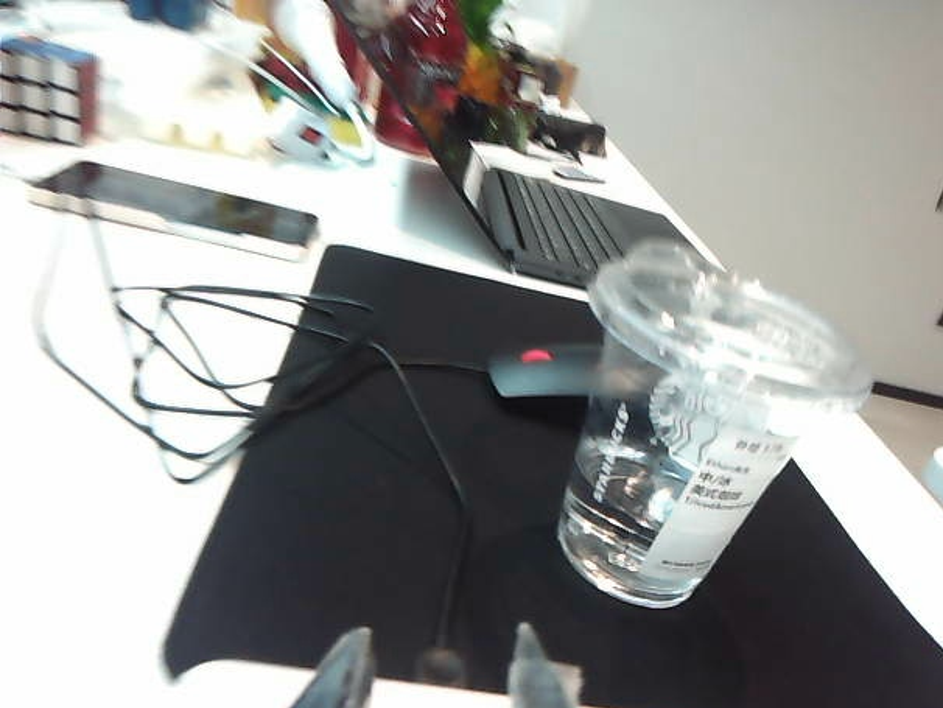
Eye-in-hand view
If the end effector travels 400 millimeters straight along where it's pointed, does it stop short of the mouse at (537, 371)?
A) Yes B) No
B
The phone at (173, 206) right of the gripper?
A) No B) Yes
A
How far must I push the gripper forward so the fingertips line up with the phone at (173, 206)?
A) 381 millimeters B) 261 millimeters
A
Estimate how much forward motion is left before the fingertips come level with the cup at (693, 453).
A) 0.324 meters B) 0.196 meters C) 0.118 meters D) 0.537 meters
C
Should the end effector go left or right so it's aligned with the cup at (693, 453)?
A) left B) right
B
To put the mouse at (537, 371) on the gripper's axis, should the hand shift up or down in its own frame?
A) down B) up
A
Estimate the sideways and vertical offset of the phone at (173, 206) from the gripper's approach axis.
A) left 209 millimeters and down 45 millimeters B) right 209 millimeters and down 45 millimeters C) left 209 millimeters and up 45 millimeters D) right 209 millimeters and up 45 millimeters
A
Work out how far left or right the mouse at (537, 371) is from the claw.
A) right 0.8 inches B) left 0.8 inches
A
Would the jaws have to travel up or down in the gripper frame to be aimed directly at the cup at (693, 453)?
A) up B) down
B
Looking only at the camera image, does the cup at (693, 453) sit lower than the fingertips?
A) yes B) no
B
